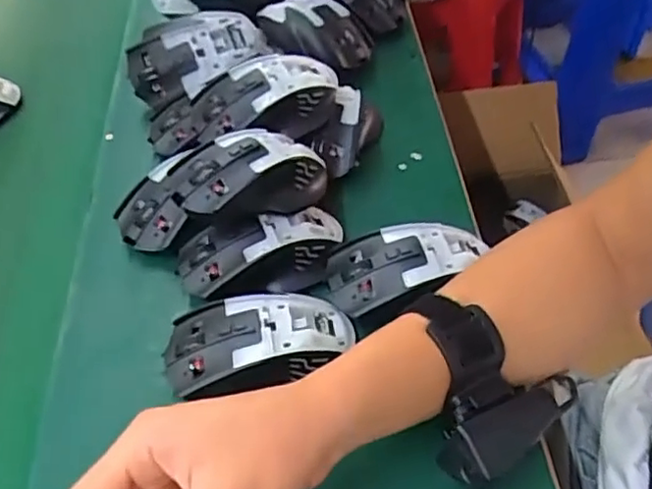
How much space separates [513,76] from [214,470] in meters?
1.748

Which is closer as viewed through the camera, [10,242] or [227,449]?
[227,449]

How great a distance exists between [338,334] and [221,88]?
214 mm

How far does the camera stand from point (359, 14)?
2.065ft

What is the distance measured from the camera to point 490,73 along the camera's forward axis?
1.764m

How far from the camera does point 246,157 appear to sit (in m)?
0.429

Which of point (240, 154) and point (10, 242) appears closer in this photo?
point (240, 154)

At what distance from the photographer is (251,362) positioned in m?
0.369

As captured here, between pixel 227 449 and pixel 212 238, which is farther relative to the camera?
pixel 212 238

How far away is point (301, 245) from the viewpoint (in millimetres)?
436

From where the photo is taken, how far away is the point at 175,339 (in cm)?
39.6

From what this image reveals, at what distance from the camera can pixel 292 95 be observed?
0.478 m

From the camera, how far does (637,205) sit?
0.373 metres

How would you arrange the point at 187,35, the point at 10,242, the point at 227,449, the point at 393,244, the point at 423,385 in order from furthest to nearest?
the point at 10,242 > the point at 187,35 > the point at 393,244 > the point at 423,385 > the point at 227,449

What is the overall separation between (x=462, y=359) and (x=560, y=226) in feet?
0.382

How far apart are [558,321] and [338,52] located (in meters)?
0.327

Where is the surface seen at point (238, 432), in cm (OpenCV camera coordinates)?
(-3.8, 8.1, 27.4)

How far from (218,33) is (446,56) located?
1081mm

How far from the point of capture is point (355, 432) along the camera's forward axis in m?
0.314

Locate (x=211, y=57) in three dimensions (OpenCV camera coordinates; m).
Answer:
(-0.101, -0.165, 0.562)

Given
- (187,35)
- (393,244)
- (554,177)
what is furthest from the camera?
(554,177)

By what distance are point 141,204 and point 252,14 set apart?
0.786 feet

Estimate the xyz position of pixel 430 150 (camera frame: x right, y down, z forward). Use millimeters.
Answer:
(88, -79, 536)
